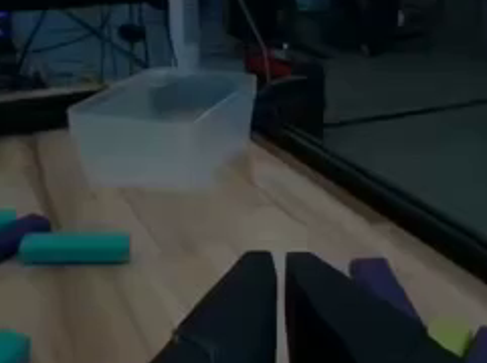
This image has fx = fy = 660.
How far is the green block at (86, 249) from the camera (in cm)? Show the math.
True size ~ 7.7 cm
Edge pixels: (19, 249), (128, 249)
Size in pixels = 128 - 19 = 109 px
Distance from the camera = focal length * true size / size in pixels = 660 * 7.7 / 109 = 46.6 cm
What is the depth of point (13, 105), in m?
0.777
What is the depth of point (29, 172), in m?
0.627
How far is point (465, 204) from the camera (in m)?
2.448
